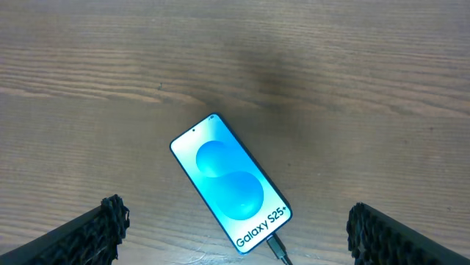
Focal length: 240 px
**Question:** Up or down from the gripper's aim in the wrist cam: how far to the thin connector at (273, 240) in centimeters?
**Answer:** 15 cm down

**Question:** What direction, left or right, puts the gripper in line with the phone at (247, 203)?
**Answer:** right

**Question:** From the tips of the fingers, how far forward along the approach axis is the phone at (247, 203) in centimeters?
**Answer:** 14 cm

**Question:** Horizontal alignment with the thin connector at (273, 240) requires moving which way, left or right?
**Answer:** right

